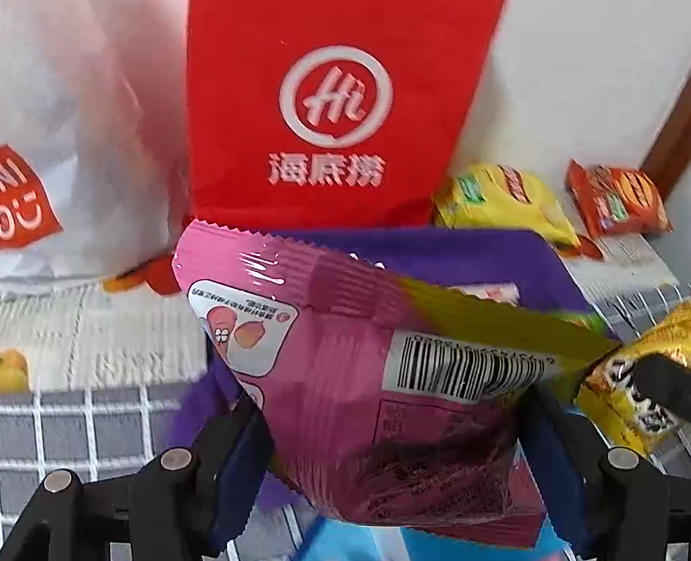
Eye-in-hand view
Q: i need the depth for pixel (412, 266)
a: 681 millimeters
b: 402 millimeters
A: b
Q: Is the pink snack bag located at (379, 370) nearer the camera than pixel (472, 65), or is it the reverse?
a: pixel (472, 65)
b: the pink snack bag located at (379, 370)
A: b
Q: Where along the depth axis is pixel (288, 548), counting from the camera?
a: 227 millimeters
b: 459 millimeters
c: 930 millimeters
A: a
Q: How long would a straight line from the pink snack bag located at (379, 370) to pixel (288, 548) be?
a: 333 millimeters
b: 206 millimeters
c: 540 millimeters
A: b
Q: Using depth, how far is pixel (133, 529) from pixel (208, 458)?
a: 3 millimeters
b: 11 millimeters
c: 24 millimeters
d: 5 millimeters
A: c
